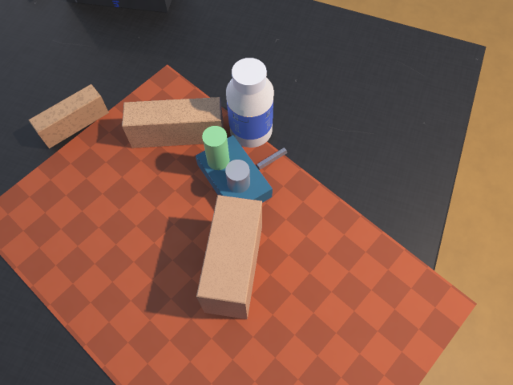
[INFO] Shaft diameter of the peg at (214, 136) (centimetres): 2.1cm
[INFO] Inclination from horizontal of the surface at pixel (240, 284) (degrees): 0°
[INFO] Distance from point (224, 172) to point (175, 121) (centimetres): 6.6cm
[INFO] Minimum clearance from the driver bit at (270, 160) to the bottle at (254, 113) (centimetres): 1.7cm
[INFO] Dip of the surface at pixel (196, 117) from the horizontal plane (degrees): 2°
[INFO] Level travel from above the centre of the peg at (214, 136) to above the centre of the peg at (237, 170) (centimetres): 3.1cm
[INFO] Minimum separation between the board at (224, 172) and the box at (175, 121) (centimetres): 0.7cm
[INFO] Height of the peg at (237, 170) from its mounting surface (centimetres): 2.5cm
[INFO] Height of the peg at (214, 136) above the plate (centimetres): 4.3cm
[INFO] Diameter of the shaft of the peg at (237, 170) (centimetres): 2.1cm
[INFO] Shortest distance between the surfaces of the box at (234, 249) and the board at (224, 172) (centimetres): 0.4cm
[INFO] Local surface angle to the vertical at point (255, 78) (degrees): 89°
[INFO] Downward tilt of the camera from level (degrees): 64°
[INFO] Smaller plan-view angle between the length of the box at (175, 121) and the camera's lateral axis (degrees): 4°
